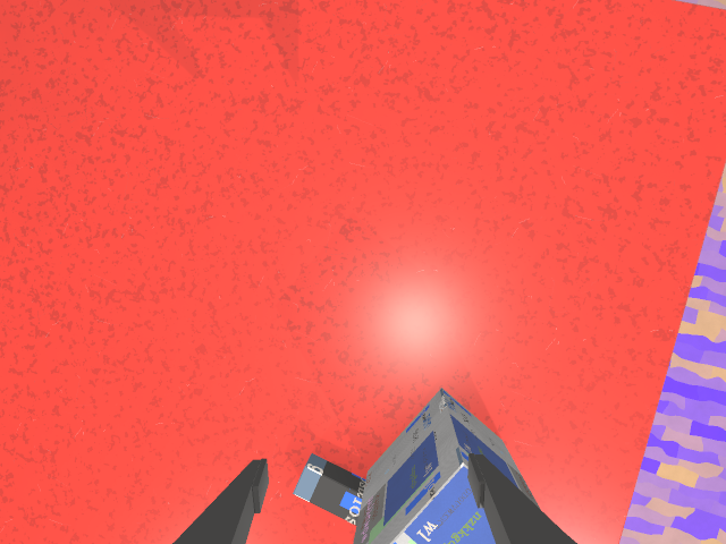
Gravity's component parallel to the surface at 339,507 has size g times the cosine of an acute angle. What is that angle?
90 deg

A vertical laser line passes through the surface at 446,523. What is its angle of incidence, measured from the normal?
0 deg

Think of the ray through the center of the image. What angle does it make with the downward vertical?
6 deg

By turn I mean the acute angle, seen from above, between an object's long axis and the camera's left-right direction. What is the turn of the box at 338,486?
24 deg

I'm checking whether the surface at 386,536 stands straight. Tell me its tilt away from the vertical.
0 deg

